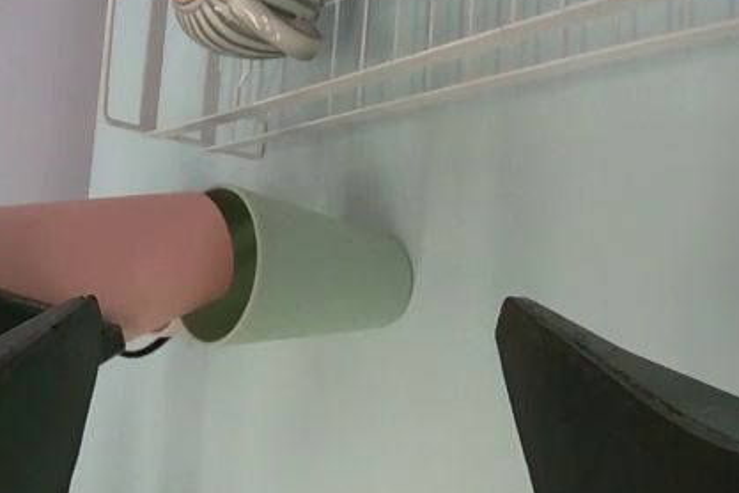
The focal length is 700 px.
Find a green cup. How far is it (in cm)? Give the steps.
Location: (314, 273)
Edge pixels: (290, 337), (315, 214)
Apparent span = √((315 − 290)² + (337 − 214)²) = 126 px
True span ≈ 6.9 cm
Depth = focal length × true span ÷ apparent span = 700 × 6.9 ÷ 126 = 38.3 cm
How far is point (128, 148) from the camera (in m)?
0.750
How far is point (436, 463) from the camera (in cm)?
39.7
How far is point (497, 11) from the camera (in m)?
0.399
